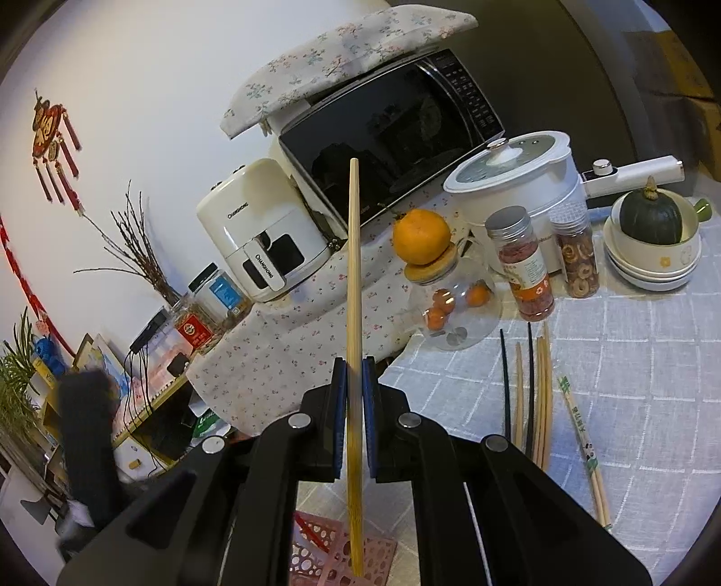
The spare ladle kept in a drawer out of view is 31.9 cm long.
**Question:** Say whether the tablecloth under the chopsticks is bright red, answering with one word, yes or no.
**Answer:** No

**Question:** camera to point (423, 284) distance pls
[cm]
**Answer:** ~37.2 centimeters

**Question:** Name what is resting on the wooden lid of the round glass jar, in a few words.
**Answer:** an orange fruit

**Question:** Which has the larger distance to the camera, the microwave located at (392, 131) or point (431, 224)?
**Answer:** The microwave located at (392, 131)

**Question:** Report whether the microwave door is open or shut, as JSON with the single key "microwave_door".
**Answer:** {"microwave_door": "shut"}

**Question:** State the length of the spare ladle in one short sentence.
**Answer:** The spare ladle is 31.9 cm long.

